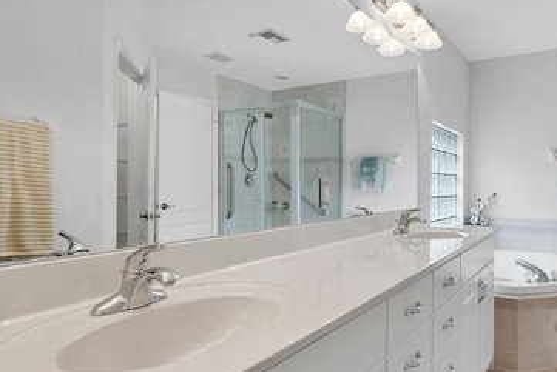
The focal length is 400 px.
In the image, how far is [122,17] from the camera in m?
1.07

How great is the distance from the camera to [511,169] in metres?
3.37

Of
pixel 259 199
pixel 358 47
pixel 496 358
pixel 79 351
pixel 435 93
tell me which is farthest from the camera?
pixel 435 93

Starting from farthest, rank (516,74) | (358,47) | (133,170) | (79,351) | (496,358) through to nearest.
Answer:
1. (516,74)
2. (496,358)
3. (358,47)
4. (133,170)
5. (79,351)

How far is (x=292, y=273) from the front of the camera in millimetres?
1177

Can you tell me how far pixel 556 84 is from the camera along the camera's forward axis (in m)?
3.14

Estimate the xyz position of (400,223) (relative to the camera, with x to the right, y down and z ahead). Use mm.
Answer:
(652, 195, 2037)

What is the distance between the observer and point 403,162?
2207 mm

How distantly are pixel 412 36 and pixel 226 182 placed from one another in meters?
1.49

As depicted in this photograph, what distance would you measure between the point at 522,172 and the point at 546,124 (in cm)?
47

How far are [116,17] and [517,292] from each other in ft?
7.94

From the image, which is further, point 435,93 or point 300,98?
point 435,93

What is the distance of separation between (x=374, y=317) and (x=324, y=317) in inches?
8.1

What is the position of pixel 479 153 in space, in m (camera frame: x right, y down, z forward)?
(1.92, -0.31, 3.55)

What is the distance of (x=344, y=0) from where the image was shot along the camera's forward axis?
5.91ft

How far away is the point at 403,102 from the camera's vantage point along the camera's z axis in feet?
7.26

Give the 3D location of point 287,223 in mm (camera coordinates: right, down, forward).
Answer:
(52, 142, 1572)

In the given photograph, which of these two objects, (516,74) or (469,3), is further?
(516,74)

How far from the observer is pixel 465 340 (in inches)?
61.4

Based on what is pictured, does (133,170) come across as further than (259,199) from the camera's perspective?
No

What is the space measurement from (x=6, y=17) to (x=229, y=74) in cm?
62

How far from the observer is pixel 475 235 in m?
1.85

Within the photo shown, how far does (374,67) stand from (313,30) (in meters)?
0.46
